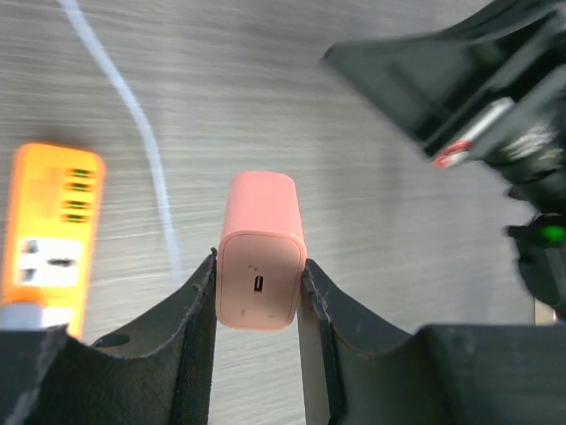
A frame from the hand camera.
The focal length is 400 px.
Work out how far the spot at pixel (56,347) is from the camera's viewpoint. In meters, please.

about 0.036 m

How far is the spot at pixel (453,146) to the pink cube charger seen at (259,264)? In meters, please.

about 0.160 m

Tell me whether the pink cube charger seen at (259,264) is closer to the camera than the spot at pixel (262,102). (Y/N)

Y

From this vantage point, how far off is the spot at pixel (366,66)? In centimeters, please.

about 22.7 cm

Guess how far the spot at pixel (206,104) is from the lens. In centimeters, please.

about 32.0 cm

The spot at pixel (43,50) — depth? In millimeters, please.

about 259 mm

